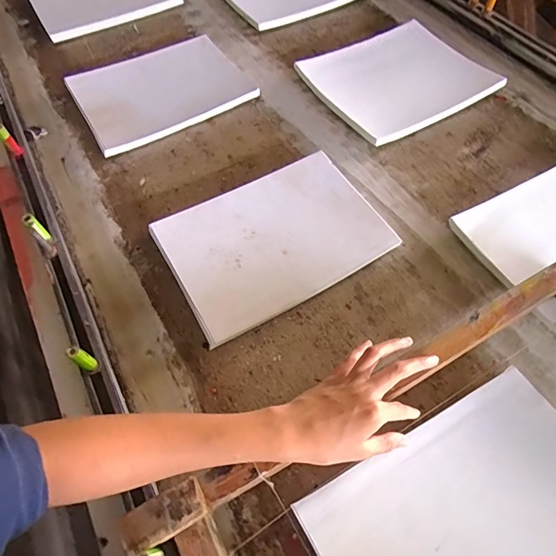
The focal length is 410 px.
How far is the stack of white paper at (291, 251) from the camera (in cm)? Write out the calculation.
Edges: (179, 286), (359, 191)
Actual size ≈ 26.6 cm
Size in the image = √((359 − 179)² + (286 − 191)²) = 204 px
Distance from the camera = focal length × actual size / size in the image = 410 × 26.6 / 204 = 53.5 cm
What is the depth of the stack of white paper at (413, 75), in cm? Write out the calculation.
Edges: (294, 63), (506, 83)
Actual size ≈ 36.9 cm
Size in the image = √((506 − 294)² + (83 − 63)²) = 213 px
Distance from the camera = focal length × actual size / size in the image = 410 × 36.9 / 213 = 71.0 cm
